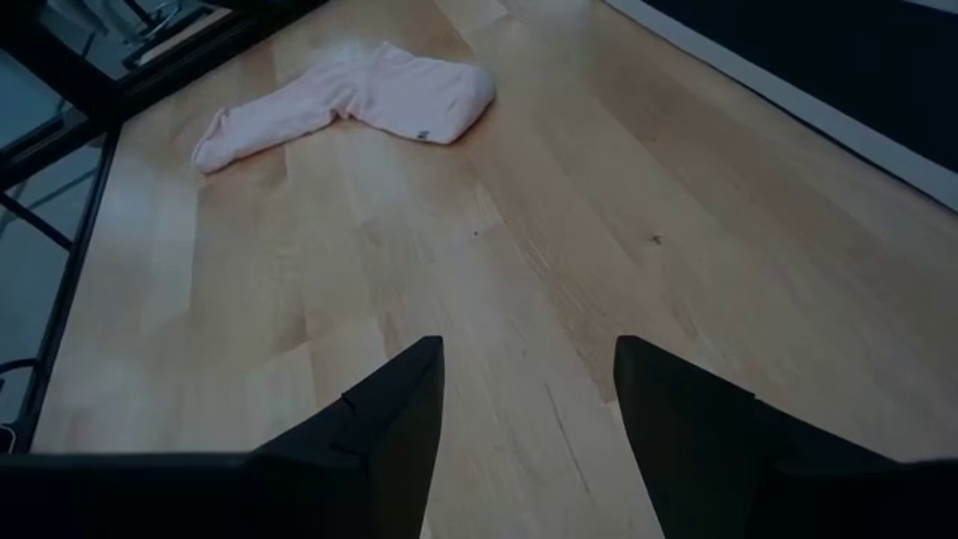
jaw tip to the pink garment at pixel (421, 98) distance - 29.5 centimeters.
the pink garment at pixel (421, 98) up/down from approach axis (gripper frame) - 5.0 centimeters up.
